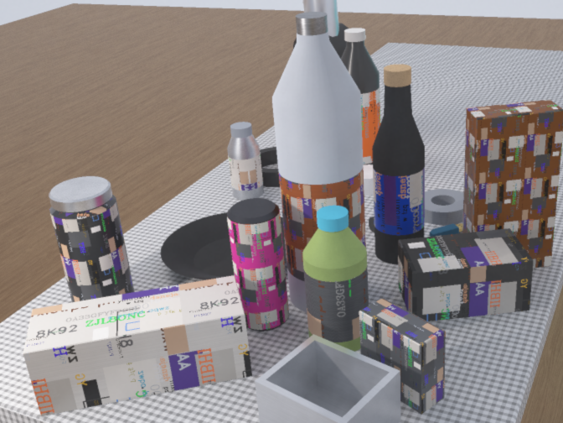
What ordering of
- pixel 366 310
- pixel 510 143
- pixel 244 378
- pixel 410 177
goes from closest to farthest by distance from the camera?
pixel 366 310, pixel 244 378, pixel 510 143, pixel 410 177

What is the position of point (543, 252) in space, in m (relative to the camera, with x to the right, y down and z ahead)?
(0.300, 0.047, 0.844)

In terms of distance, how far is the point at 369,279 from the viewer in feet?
2.830

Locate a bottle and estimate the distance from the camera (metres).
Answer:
(245, 162), 1.056 metres

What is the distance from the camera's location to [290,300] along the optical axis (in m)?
0.837

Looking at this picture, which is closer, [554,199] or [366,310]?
[366,310]

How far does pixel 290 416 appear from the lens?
2.024ft

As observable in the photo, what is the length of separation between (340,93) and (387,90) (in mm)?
124

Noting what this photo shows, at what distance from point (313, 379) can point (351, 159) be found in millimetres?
216

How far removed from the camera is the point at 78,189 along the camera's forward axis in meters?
0.801

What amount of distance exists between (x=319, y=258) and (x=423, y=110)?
74.1cm

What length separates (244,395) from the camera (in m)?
0.698

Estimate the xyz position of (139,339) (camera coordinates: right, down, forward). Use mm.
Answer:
(-128, 116, 681)

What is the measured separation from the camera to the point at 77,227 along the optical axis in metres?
0.785

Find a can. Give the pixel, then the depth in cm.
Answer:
(259,262), 74.6 cm

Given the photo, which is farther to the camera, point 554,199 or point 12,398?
point 554,199

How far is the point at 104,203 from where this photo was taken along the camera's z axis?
2.604 feet

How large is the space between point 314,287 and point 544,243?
11.71 inches

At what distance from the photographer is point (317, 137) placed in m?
0.713

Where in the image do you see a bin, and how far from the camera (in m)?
(328, 387), 0.688 m
